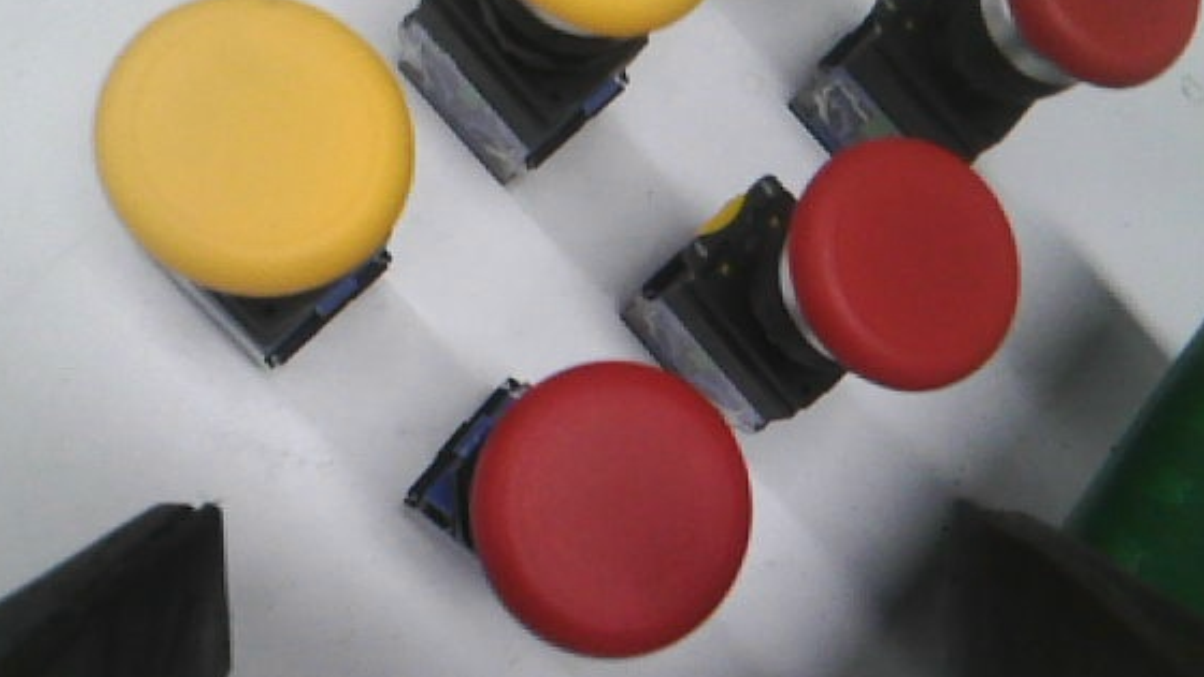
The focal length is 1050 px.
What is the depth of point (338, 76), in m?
0.134
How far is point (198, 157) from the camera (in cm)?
12.8
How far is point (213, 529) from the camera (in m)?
0.099
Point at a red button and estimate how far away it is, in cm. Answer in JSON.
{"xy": [613, 510], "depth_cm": 13.7}
